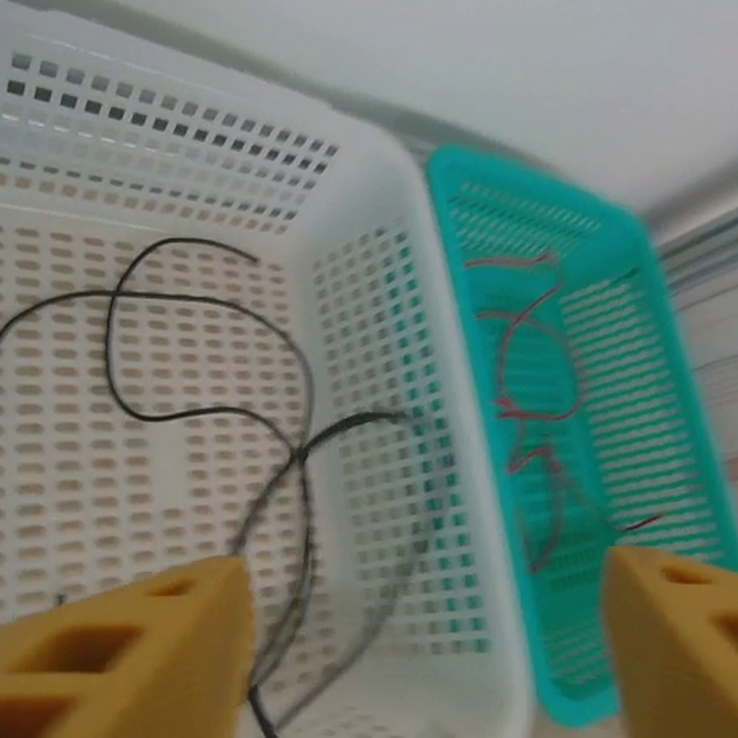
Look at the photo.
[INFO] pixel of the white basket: column 376, row 211
